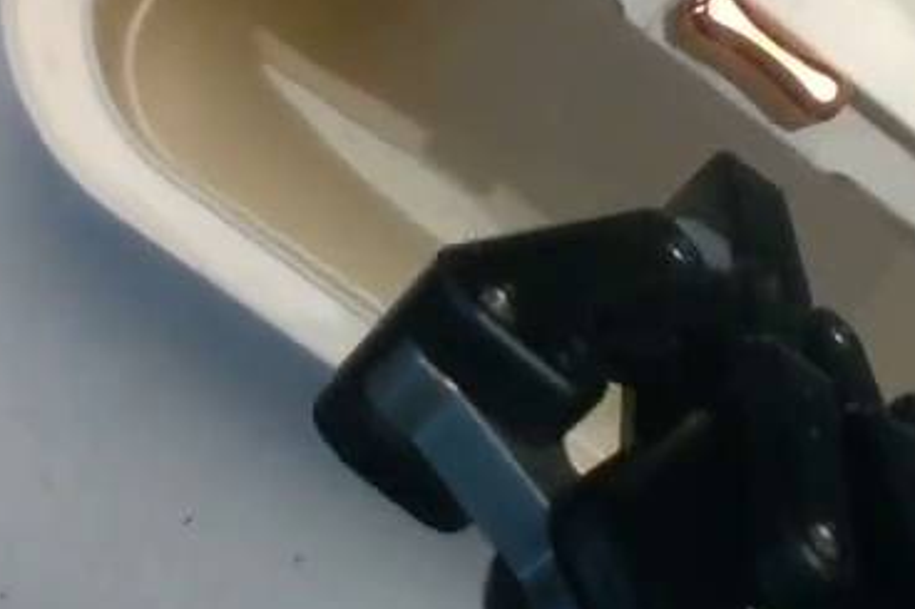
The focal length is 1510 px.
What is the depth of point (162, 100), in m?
0.56
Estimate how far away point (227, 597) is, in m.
0.59
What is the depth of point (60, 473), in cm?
57.4
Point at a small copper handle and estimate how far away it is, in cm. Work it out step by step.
Location: (719, 26)
Opposite edges: (736, 86), (781, 30)
Span in the image = √((781 - 736)² + (86 - 30)²) = 72 px
Physical span ≈ 1.6 cm
Distance = focal length · physical span / span in the image = 1510 · 1.6 / 72 = 33.6 cm
